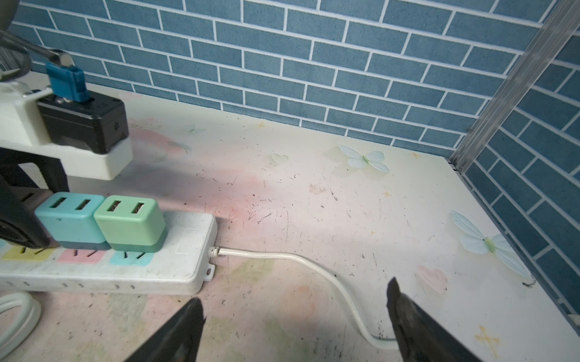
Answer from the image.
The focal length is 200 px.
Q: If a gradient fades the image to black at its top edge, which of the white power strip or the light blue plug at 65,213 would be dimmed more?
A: the light blue plug
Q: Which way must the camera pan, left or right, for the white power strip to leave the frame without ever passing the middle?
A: right
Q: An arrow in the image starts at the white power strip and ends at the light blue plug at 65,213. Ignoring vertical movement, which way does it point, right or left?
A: left
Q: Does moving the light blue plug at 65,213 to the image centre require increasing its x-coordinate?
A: yes
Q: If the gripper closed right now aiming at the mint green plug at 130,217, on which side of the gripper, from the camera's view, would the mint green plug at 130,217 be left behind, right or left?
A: left
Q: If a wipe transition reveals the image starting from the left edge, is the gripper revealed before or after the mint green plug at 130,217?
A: after
